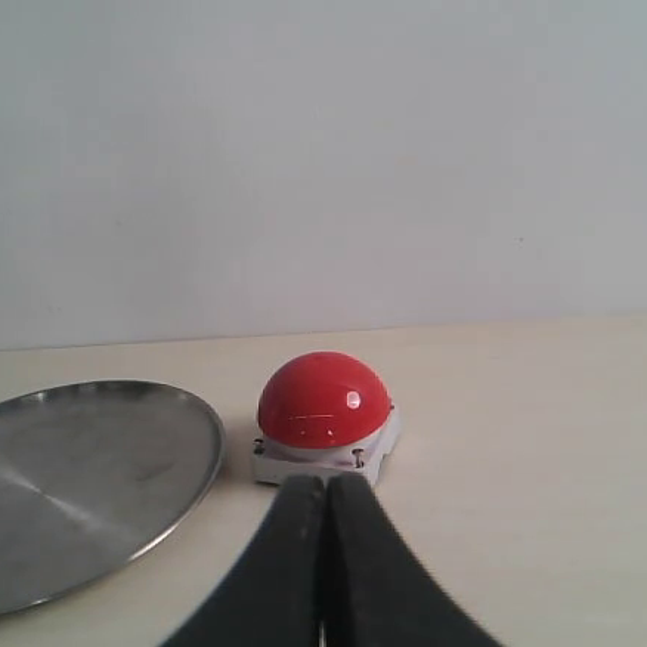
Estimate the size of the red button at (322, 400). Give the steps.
Actual size: about 8.6 cm
Edge pixels: (260, 400), (389, 400)
Size in the image = 389 - 260 = 129 px
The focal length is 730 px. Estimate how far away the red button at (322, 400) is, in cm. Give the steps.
Distance = focal length * actual size / size in the image = 730 * 8.6 / 129 = 48.7 cm
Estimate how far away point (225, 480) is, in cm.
50.1
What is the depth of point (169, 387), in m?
0.592
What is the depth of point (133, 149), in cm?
65.2
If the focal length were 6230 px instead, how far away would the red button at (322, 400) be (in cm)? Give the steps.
Distance = focal length * actual size / size in the image = 6230 * 8.6 / 129 = 415.3 cm
